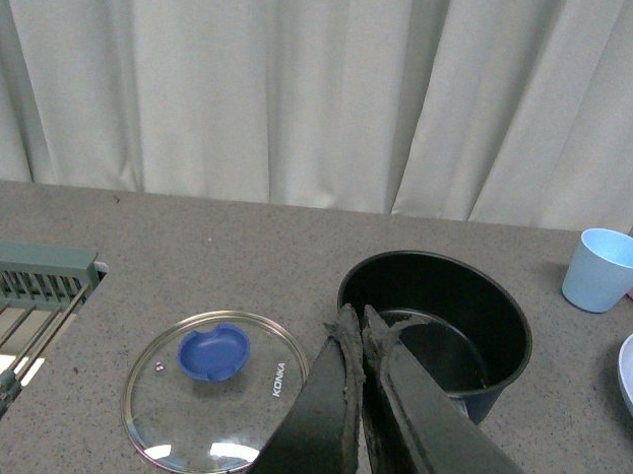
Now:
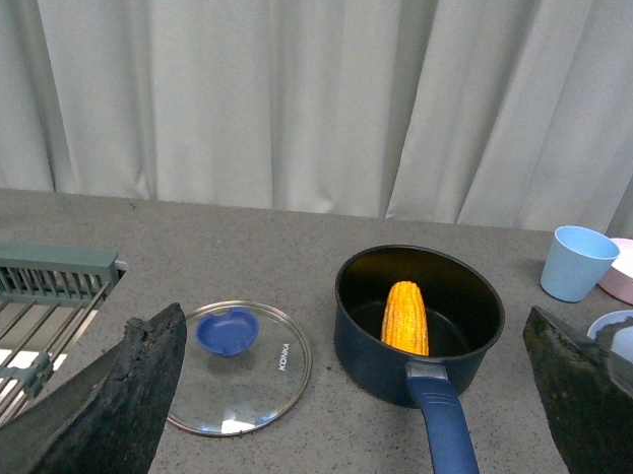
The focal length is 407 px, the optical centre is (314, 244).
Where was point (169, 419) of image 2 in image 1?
[146, 456]
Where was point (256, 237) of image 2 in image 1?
[251, 235]
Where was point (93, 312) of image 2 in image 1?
[72, 316]
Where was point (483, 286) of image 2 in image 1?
[504, 300]
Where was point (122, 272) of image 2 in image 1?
[102, 274]
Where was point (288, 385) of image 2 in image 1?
[283, 411]
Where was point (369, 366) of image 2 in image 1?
hidden
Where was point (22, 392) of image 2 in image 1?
out of view
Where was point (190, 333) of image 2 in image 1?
[174, 348]
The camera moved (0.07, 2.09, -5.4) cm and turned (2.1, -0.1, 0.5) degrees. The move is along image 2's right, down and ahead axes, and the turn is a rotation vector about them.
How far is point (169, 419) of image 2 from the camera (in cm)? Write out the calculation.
In image 1: (146, 456)
Lens distortion: small
With the camera's turn undone = (146, 456) rotated by (-2.1, 0.1, -0.5) degrees = (145, 477)
Disparity in y = 477 - 419 = 58 px
Pixels from centre = 477 - 244 = 233 px
Depth = (focal length * move down - pixels from centre * move ahead) / disparity = (407 * 2.09 - 233 * (-5.4)) / 58 = (850.63 - (-1258.2)) / 58 = 2108.83 / 58 = 36.4 cm
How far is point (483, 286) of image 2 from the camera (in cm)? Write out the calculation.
In image 1: (504, 300)
Lens distortion: small
With the camera's turn undone = (504, 300) rotated by (-2.1, 0.1, -0.5) degrees = (506, 314)
Disparity in y = 314 - 286 = 28 px
Pixels from centre = 314 - 244 = 70 px
Depth = (focal length * move down - pixels from centre * move ahead) / disparity = (407 * 2.09 - 70 * (-5.4)) / 28 = (850.63 - (-378)) / 28 = 1228.63 / 28 = 43.9 cm
